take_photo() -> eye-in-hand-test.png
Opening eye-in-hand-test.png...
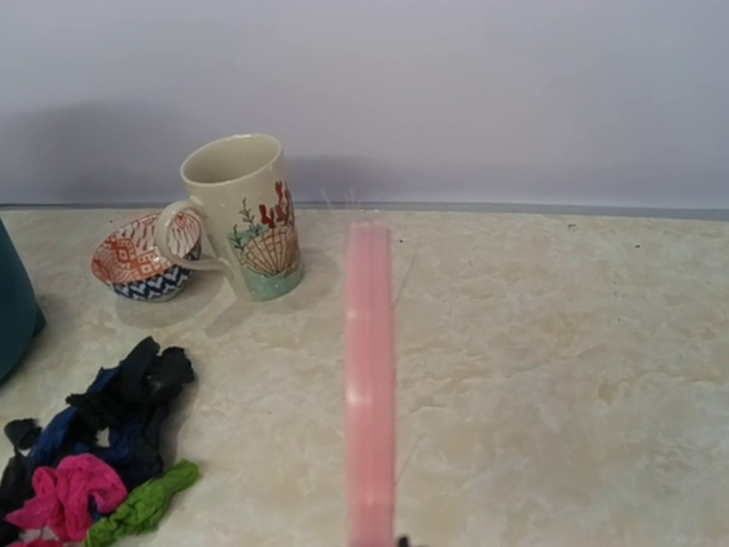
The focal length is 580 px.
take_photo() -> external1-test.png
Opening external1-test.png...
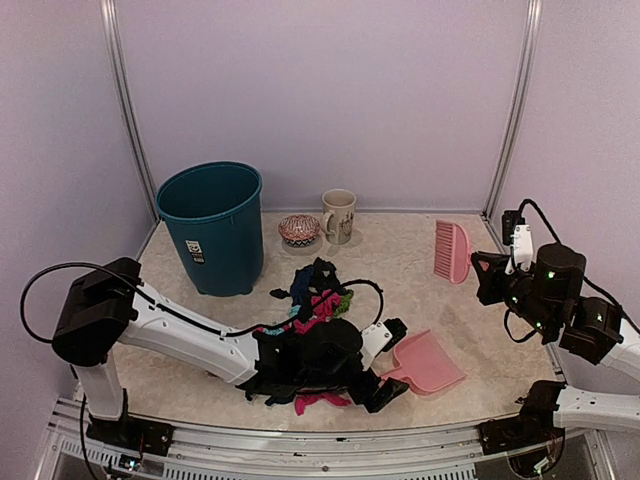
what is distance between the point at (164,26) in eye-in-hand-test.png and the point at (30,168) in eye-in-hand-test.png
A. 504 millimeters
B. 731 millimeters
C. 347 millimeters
C.
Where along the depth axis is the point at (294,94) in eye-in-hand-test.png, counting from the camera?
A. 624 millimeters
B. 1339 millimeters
A.
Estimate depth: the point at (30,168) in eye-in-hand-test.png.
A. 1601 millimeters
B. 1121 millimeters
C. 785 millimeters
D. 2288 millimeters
C.
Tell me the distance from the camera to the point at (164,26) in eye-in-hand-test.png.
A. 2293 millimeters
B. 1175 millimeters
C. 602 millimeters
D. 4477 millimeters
C.
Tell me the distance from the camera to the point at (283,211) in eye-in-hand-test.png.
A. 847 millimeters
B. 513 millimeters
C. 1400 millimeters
B.
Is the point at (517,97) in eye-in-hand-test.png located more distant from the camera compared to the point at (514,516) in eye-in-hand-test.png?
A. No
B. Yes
B.
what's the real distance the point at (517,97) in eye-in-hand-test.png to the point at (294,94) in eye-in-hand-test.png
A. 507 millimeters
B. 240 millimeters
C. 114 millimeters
B.
